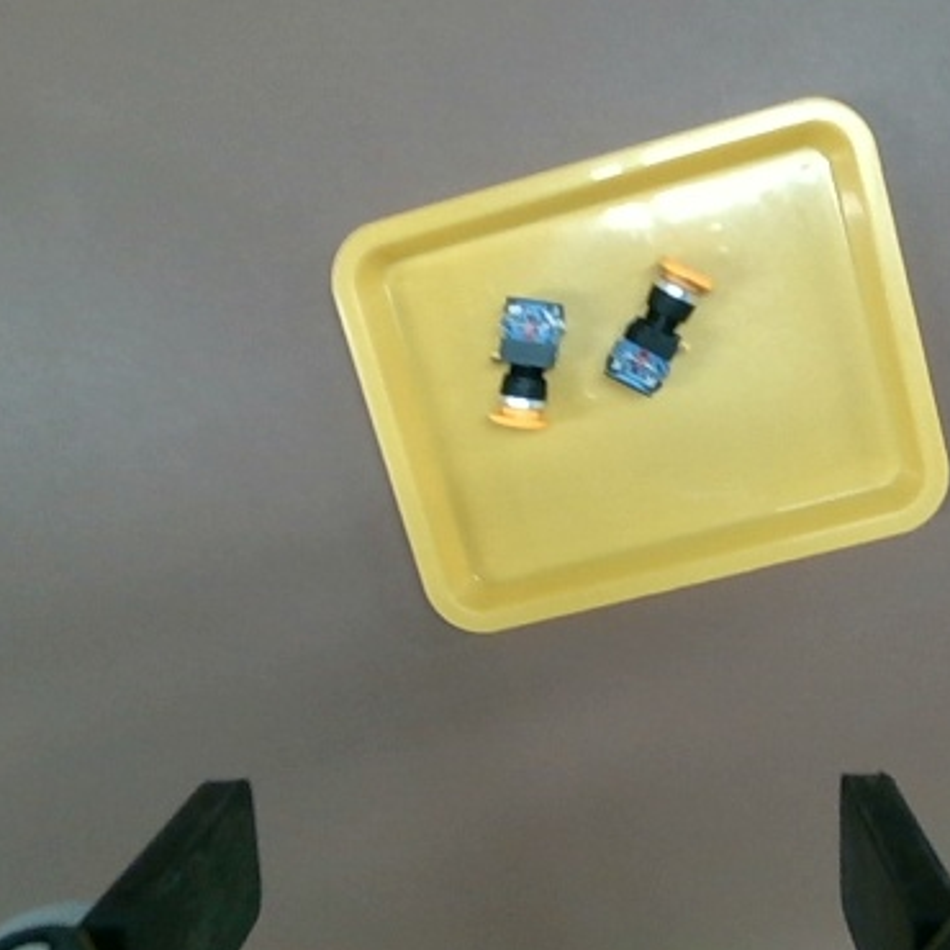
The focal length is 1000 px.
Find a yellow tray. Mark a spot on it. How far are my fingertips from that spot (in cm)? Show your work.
Where the fingertips would meet: pixel (549, 794), depth ≈ 16.4 cm
Yellow tray: pixel (789, 442), depth ≈ 62.8 cm
Ahead = object depth − fingertip depth = 62.8 − 16.4 = 46.4 cm
Right of the fingertips ≈ 12.1 cm
Down from the fingertips ≈ -5.3 cm
Straight-line distance = √(ahead² + right² + down²) = √(46.4² + 12.1² + (-5.3)²) = 48.2 cm
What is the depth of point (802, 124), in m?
0.578
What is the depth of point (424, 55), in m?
0.605
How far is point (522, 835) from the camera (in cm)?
68.0
